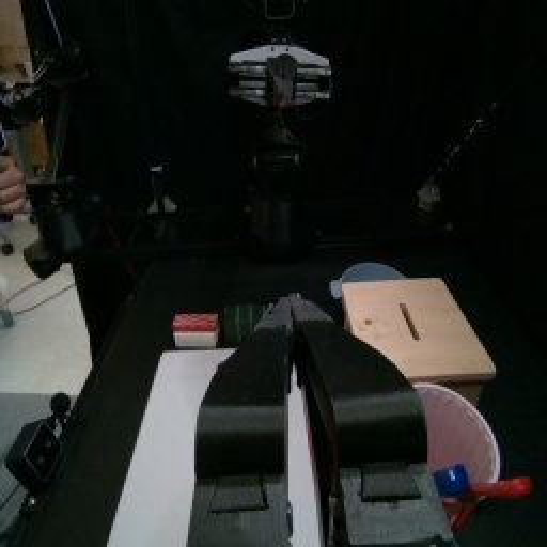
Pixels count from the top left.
**Farther one, the surface at (347,415) or the surface at (276,327)?**
The surface at (276,327)

**Let me know the depth of the surface at (417,464). (in inches)**
2.8 inches

**distance camera the surface at (398,505)
(in inches)**
2.6 inches

**Work out how far the surface at (381,428) is from the camera's viewpoint. (in inches)**
2.8 inches

